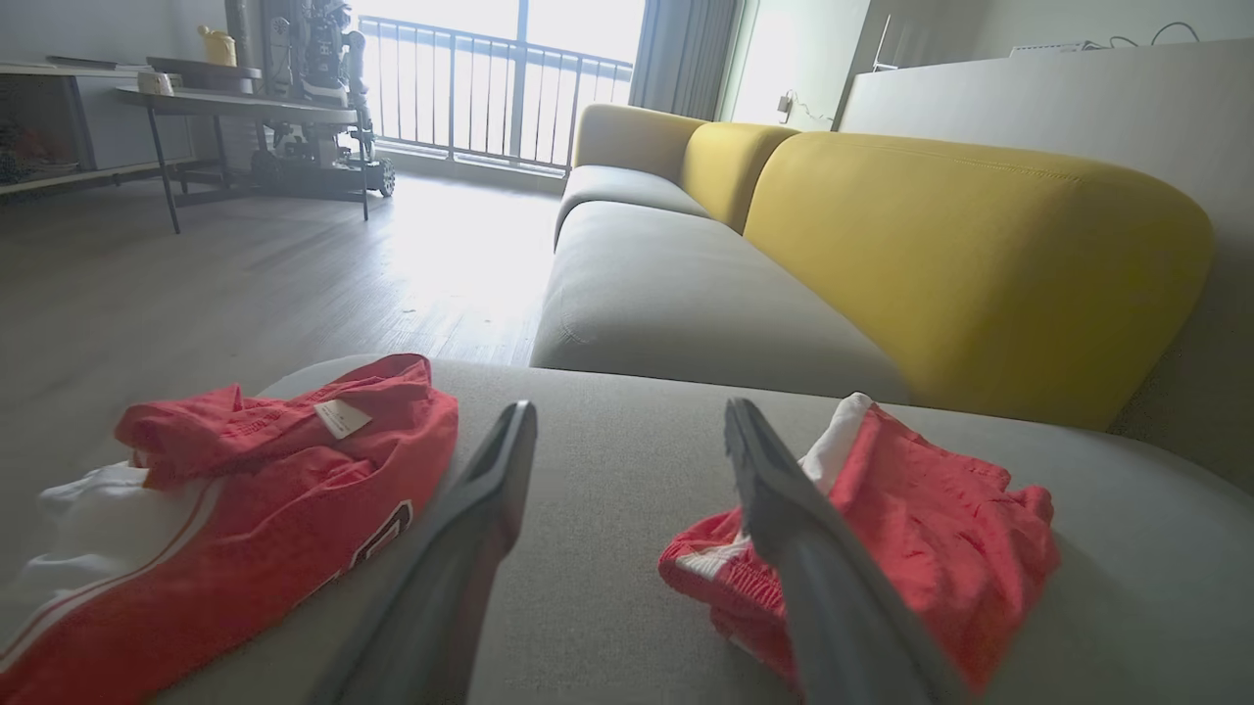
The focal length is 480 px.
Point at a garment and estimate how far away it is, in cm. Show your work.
Pixel: (250, 505)
Edge pixels: (143, 405), (271, 625)
Apparent size = sqrt((271 - 143)^2 + (625 - 405)^2) = 255 px
True size: about 11.5 cm
Distance from the camera = focal length * true size / apparent size = 480 * 11.5 / 255 = 21.6 cm
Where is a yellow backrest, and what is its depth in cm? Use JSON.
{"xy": [1012, 260], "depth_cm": 61.2}
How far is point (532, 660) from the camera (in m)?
0.220
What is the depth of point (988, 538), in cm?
29.0
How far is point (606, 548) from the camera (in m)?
0.280
